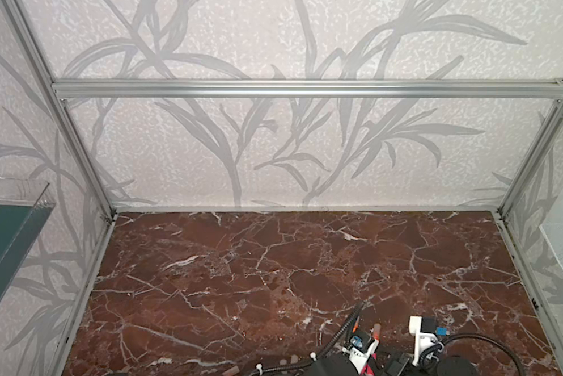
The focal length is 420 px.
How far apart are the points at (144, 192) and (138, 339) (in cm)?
46.4
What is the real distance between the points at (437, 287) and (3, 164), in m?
1.021
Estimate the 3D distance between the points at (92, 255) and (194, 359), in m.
0.486
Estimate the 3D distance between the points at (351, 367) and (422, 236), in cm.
66.1
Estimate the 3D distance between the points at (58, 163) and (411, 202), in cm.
98.0
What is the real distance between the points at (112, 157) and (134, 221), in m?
0.191
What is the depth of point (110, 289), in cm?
106.4
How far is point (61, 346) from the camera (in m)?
1.012
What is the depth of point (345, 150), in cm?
113.5
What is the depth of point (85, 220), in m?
1.166
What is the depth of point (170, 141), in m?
1.098
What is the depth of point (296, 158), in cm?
114.9
